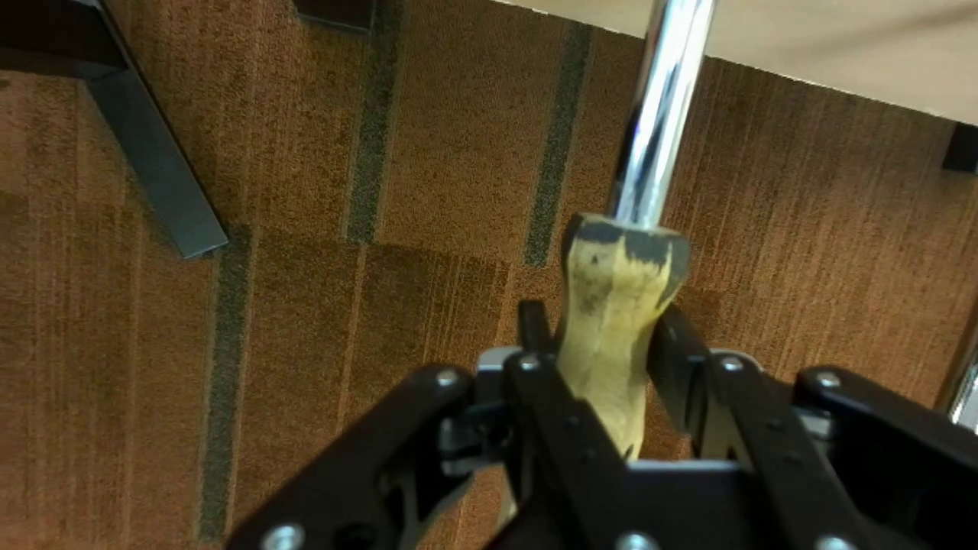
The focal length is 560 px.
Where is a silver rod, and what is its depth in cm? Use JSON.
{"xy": [674, 63], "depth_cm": 14.7}
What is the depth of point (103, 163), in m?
0.850
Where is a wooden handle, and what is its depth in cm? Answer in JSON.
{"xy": [626, 264], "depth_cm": 14.5}
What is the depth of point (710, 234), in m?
1.138
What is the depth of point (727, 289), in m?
1.185
